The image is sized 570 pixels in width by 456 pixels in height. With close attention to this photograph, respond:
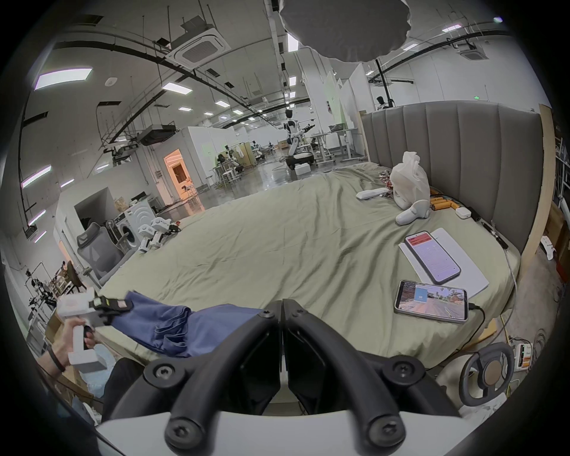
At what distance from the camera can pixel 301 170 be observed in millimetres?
3498

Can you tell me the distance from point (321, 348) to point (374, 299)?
276mm

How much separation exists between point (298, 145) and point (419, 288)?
442.1cm

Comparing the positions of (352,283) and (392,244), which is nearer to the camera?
(352,283)

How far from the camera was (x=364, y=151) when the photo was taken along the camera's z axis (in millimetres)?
3203

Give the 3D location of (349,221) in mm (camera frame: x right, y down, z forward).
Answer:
(209, -23, 525)

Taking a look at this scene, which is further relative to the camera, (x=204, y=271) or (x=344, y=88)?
(x=344, y=88)

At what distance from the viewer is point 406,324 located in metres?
0.204

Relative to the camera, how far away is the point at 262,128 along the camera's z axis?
6347 mm

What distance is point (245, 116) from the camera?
20.454ft

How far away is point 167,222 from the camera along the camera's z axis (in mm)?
1009

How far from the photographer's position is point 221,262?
542mm

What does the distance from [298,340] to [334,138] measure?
5.243 metres

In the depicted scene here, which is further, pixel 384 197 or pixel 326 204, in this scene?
pixel 326 204

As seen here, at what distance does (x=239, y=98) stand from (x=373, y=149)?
7703 mm

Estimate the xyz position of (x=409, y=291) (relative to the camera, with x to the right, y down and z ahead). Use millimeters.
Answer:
(235, 118, 249)

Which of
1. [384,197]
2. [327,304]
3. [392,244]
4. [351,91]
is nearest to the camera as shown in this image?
[327,304]

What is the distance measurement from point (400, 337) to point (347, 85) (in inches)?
161.00

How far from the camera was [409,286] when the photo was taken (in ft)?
0.842

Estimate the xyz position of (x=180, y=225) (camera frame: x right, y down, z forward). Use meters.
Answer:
(-0.822, -0.022, 1.169)

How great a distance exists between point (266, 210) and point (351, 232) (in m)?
0.476

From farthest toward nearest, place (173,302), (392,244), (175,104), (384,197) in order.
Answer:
1. (175,104)
2. (384,197)
3. (173,302)
4. (392,244)

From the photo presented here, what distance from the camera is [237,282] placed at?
0.432 meters
